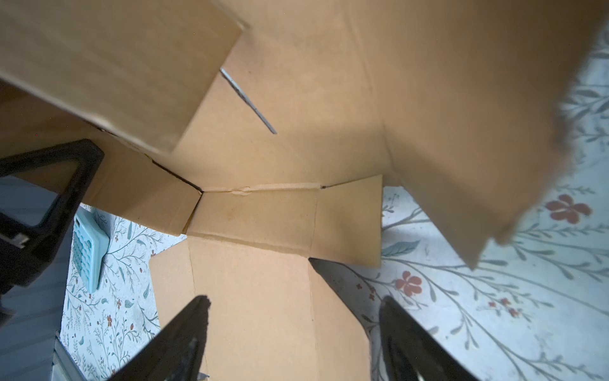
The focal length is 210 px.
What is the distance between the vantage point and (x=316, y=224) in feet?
0.456

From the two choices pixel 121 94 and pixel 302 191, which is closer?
pixel 121 94

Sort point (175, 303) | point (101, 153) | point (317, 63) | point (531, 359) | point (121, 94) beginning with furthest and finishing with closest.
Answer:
point (175, 303) → point (101, 153) → point (531, 359) → point (317, 63) → point (121, 94)

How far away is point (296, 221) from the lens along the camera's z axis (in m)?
0.150

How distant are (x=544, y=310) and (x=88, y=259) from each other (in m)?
0.579

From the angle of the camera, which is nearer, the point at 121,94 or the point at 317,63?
the point at 121,94

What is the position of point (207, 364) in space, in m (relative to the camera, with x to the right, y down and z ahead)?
(-0.084, 0.158, 0.204)

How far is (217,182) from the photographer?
190mm

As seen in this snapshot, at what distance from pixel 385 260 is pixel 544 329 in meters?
0.081

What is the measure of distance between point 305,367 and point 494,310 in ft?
0.402

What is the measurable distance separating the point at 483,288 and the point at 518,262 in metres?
0.023

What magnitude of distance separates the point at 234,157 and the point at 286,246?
0.220ft

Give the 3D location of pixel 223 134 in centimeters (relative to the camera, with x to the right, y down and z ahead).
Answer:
(-4.2, -2.8, 12.4)

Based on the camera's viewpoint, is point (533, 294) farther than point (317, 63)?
Yes

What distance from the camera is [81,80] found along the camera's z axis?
39 millimetres

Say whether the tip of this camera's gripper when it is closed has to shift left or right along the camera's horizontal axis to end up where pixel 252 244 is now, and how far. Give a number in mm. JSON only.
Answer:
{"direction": "left", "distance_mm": 34}

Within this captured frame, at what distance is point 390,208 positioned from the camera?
156 mm

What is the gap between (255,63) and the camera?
0.075 m

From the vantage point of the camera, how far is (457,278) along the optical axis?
0.134 metres

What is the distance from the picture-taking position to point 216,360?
198 millimetres

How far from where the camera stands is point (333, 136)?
9.9cm

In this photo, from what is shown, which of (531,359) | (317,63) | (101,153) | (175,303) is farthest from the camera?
(175,303)

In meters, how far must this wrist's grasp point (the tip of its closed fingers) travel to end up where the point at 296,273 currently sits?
0.052

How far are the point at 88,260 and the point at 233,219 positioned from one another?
1.284 feet

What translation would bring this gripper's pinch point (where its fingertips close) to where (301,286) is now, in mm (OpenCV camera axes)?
(4, 12, 50)

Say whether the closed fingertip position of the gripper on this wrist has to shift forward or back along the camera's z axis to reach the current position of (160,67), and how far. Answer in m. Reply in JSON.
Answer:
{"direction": "back", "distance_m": 0.048}

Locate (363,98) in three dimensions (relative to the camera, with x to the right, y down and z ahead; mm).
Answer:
(25, -29, 76)
